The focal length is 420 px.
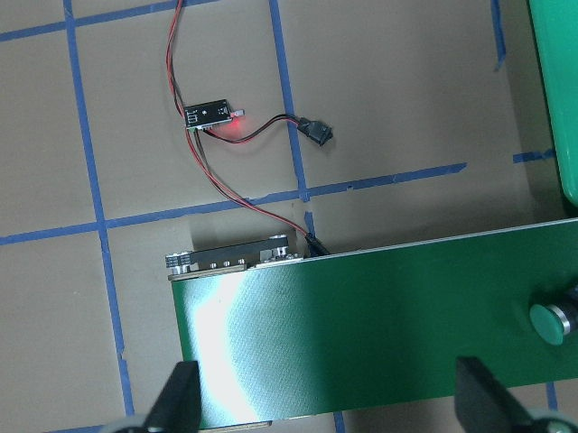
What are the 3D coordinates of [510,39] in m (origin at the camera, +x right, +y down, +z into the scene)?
(0.245, -0.199, 0.469)

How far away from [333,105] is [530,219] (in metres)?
0.258

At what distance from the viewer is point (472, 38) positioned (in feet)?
1.551

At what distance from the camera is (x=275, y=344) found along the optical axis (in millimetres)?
410

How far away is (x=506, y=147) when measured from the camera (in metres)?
0.472

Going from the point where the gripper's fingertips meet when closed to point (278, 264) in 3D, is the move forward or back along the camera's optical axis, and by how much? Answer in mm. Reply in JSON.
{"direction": "forward", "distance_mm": 248}

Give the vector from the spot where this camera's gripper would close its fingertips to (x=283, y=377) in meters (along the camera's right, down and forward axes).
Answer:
(-0.022, 0.100, 0.249)

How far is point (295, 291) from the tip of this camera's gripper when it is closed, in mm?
248

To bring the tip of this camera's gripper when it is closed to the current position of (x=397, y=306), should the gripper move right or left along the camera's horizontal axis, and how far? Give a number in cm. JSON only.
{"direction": "right", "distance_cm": 9.0}

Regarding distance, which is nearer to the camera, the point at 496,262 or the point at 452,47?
the point at 496,262

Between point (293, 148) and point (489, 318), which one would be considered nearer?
point (489, 318)

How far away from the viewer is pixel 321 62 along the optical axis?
0.480 m

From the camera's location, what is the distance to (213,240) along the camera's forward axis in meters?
0.487

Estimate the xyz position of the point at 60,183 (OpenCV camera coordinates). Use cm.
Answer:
(-27.6, -3.8, 49.4)

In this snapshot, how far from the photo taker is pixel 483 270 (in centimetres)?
40.2

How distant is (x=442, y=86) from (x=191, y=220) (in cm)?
32.7

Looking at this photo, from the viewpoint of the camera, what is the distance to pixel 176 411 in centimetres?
11.7

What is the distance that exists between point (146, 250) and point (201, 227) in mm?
71

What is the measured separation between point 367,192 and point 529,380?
247mm

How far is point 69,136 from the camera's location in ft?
1.618

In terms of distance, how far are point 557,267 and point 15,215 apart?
596mm

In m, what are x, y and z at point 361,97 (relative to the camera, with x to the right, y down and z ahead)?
(0.079, -0.135, 0.479)

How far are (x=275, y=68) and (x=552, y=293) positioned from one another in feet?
1.228

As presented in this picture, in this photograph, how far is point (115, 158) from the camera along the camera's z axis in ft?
1.611
